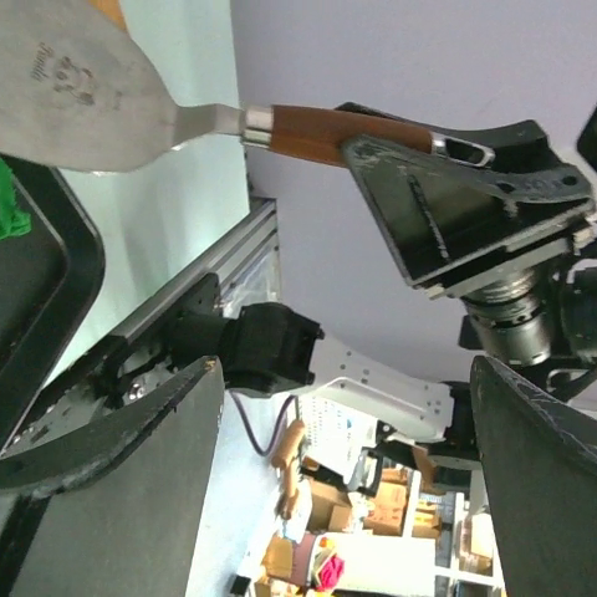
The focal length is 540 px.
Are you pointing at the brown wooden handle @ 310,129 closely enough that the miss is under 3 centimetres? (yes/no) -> yes
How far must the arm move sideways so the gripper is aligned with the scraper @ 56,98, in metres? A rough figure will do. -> 0.11 metres to the left
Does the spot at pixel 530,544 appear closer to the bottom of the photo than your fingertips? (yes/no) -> yes
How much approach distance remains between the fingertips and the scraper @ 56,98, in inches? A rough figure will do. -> roughly 4 inches
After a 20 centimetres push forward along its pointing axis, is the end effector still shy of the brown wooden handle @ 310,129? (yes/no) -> no
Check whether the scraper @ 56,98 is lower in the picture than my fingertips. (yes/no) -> no
